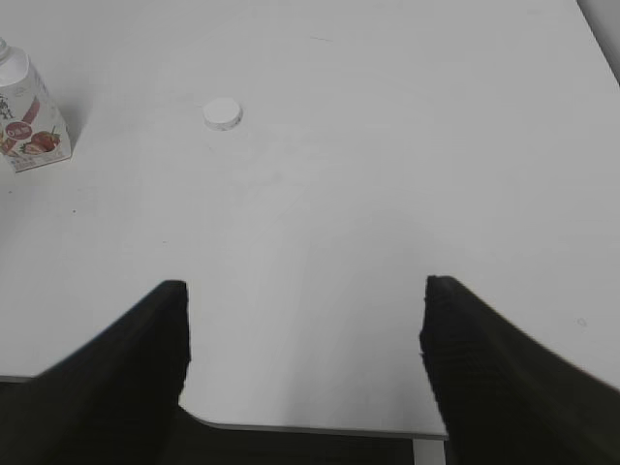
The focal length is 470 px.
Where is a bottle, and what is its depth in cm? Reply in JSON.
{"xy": [35, 140], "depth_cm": 42.1}
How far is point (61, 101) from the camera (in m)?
0.508
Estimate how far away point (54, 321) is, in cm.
37.0
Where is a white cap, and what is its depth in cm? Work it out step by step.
Pixel: (223, 113)
Opposite edges: (203, 114), (241, 114)
Span in pixels = 241 - 203 = 38 px
Real span ≈ 3.9 cm
Depth = focal length · real span / span in pixels = 470 · 3.9 / 38 = 48.2 cm
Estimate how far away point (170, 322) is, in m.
0.105
